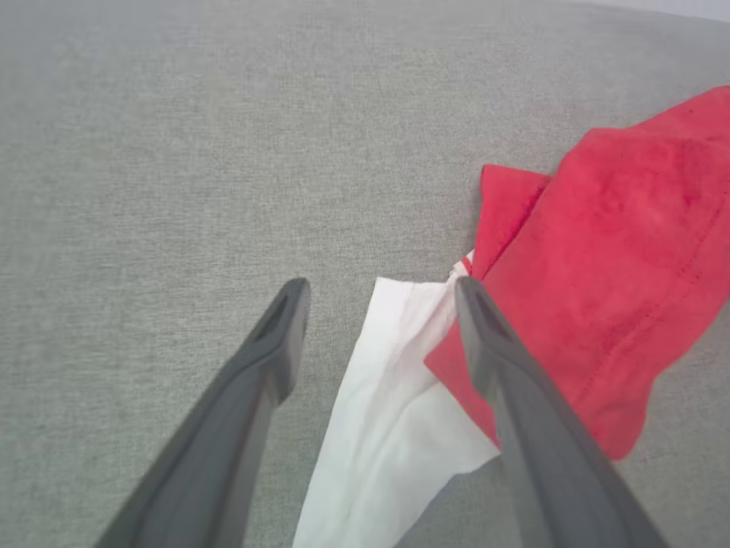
Q1. I need to know which is nearer the camera, the surface at <655, 211> or the surface at <662, 61>.
A1. The surface at <655, 211> is closer to the camera.

Q2. Say how far the surface at <655, 211> is from the white sleeve at <385, 411>. In inches, please.
A2. That's roughly 5.5 inches.

Q3. Between the white sleeve at <385, 411> and the surface at <493, 139>, which is further from where the shot was taken?
A3. The surface at <493, 139> is further.

Q4. Could you tell me how far apart the surface at <662, 61> and the surface at <605, 240> really are? In inches, please.
A4. That's roughly 11.9 inches.

Q5. What distance is the surface at <605, 240> from the camera at? In inches, please.
A5. Roughly 5.4 inches from the viewpoint.

Q6. Distance of the surface at <715, 365> from the lens? In inches, please.
A6. The surface at <715, 365> sits about 7.2 inches away.

